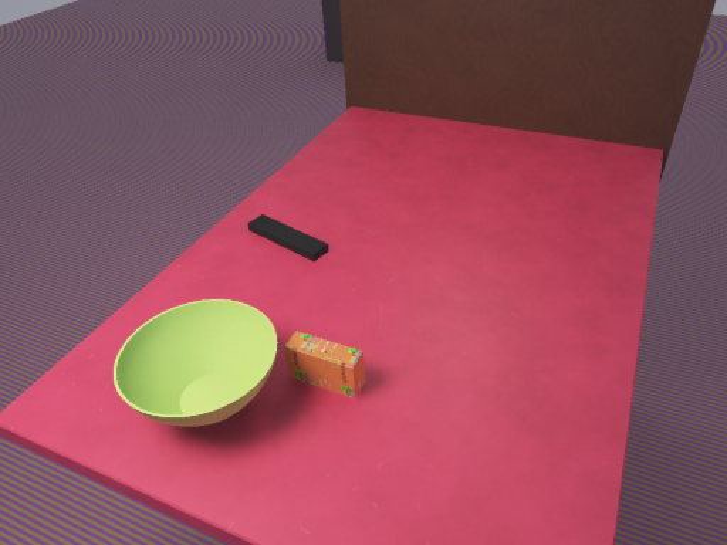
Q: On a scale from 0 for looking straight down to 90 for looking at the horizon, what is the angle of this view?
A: 52 degrees
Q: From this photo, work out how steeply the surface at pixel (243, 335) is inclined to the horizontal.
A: 56 degrees
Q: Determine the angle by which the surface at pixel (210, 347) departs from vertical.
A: 40 degrees
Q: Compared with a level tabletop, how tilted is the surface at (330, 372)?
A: 90 degrees
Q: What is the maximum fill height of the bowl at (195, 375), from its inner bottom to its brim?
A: 72 mm
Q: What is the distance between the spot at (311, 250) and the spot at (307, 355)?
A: 248 mm
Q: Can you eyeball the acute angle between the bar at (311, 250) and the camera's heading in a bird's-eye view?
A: 49 degrees
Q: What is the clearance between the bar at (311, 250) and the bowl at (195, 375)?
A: 193 mm
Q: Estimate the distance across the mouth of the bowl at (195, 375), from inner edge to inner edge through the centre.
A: 164 mm
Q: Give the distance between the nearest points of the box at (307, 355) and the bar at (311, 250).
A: 197 mm
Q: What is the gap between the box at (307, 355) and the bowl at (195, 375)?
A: 13 mm
